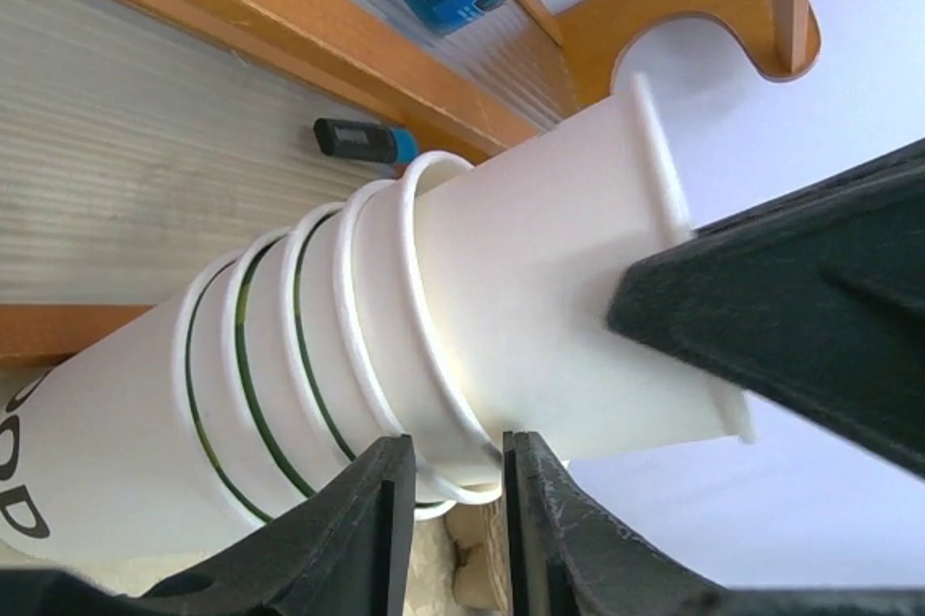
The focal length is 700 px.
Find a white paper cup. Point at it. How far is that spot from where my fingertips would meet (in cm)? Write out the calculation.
Where the fingertips would meet: at (459, 448), depth ≈ 14.8 cm
White paper cup: at (534, 227), depth ≈ 13.5 cm
Ahead = object depth - fingertip depth = 13.5 - 14.8 = -1.3 cm
Right of the fingertips ≈ 1.5 cm
Down from the fingertips ≈ -4.5 cm
Distance = sqrt(ahead^2 + right^2 + down^2) = sqrt((-1.3)^2 + 1.5^2 + (-4.5)^2) = 4.9 cm
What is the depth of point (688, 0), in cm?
45.5
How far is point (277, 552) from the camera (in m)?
0.08
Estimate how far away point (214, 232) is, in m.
0.34
